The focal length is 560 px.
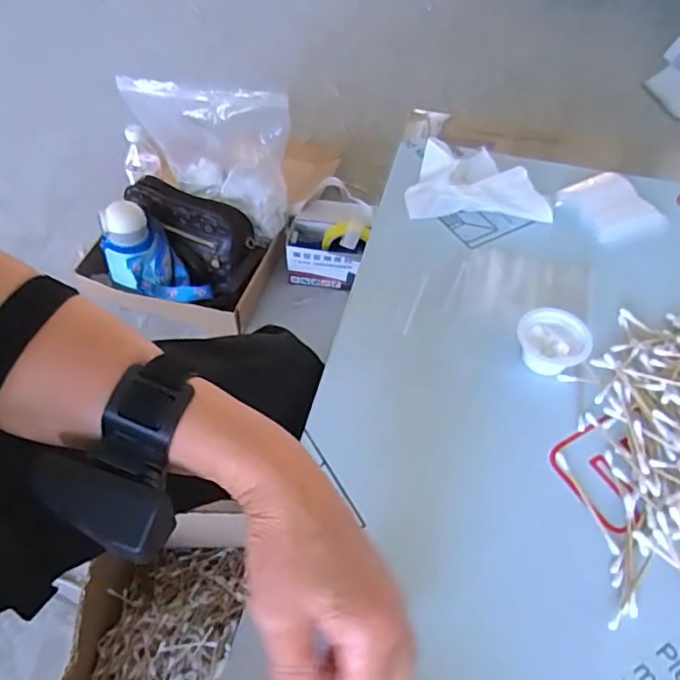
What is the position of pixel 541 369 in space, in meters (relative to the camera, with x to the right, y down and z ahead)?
(0.157, 0.023, 0.439)

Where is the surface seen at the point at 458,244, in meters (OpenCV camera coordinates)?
(0.112, -0.090, 0.531)

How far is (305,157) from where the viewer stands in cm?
134.4

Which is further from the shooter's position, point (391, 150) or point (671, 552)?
point (391, 150)

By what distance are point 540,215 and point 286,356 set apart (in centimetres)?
28.5

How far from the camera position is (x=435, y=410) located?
16.93 inches

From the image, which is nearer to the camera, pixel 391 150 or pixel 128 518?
pixel 128 518

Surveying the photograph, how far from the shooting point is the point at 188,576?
0.746 meters

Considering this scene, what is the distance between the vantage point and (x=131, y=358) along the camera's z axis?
0.938 ft

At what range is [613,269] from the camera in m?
0.505

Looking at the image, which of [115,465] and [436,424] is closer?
[115,465]

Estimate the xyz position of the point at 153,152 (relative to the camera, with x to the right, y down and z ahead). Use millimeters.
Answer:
(-366, -369, 1108)

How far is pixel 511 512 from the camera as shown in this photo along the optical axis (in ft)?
1.252

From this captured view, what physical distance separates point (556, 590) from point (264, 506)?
0.205m

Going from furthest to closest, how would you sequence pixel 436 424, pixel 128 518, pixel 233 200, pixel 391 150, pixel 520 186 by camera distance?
pixel 391 150, pixel 233 200, pixel 520 186, pixel 436 424, pixel 128 518

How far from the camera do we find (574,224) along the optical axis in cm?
54.0

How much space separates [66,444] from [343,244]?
2.501 feet

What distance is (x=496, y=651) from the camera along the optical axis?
33.0 centimetres

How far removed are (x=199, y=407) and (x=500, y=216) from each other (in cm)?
37.7

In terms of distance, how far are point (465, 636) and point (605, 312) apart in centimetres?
28.7

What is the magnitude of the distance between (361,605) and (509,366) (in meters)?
0.247

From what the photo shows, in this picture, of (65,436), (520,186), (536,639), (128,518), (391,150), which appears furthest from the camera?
(391,150)

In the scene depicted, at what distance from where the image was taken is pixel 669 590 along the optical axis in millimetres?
347
